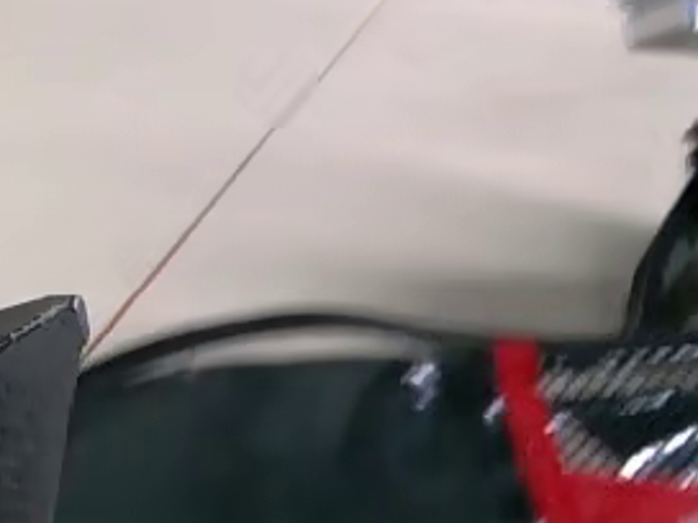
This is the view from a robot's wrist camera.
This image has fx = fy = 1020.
| measured depth of the spot at (280, 498) (mm) | 263 |
| the spot at (668, 265) distance to camera (mm) | 328 |
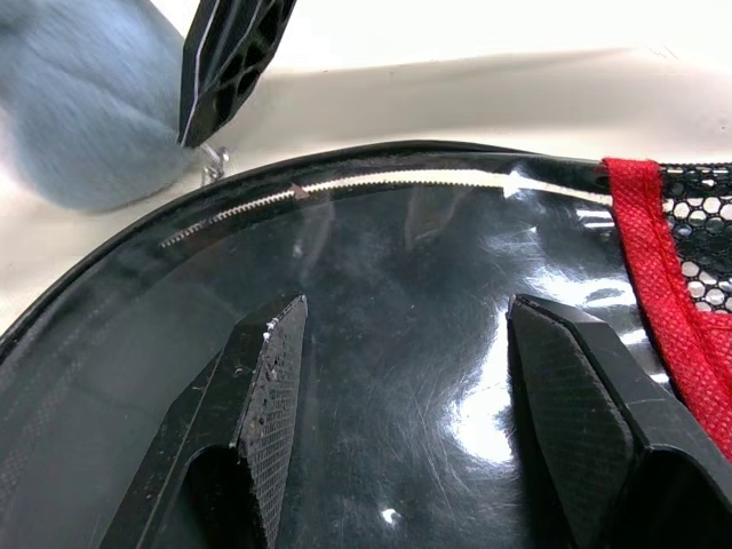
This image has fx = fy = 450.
| measured depth of the spot at (526, 421) (mm) | 92 |
| the spot at (424, 24) distance to camera (mm) | 225 |
